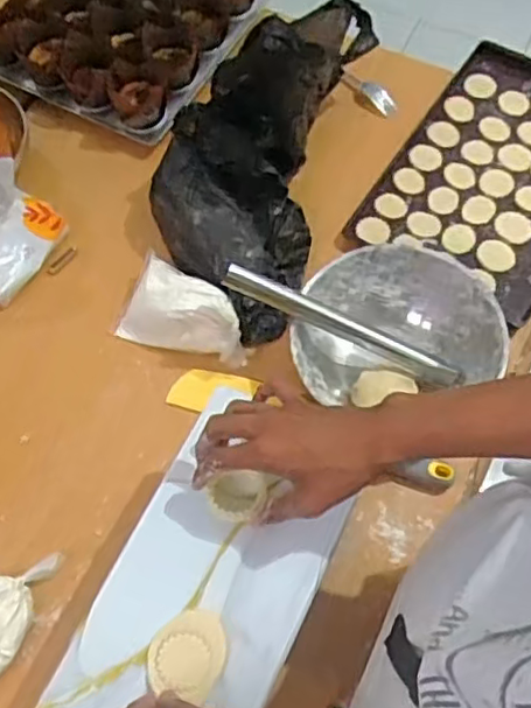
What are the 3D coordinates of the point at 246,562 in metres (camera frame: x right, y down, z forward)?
(-0.016, 0.175, 0.603)

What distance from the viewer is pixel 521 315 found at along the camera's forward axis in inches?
33.56

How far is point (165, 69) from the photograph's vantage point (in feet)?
3.096

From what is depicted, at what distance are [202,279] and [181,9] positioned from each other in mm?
396

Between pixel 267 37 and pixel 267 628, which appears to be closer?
pixel 267 628

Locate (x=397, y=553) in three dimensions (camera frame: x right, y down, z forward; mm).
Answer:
(136, 206, 748)

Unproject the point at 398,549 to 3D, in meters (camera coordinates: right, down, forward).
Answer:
(0.137, 0.203, 0.750)

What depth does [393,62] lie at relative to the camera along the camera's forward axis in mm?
957

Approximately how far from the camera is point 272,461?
0.543 m

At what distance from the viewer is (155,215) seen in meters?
0.880

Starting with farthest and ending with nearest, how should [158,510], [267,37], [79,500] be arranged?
[79,500], [267,37], [158,510]

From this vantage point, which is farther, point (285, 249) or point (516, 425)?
point (285, 249)

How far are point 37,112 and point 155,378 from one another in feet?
1.408

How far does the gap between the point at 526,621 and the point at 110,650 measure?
0.344 m

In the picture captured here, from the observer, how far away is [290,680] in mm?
701

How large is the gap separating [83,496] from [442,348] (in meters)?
0.431

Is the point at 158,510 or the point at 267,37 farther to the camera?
the point at 267,37

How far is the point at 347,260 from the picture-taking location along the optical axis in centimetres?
80.9

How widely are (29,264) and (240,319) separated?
0.849 ft

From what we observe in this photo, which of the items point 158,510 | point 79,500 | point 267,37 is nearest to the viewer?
point 158,510

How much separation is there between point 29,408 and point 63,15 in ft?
1.664

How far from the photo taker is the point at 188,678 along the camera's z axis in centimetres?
56.4

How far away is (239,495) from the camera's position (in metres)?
0.628
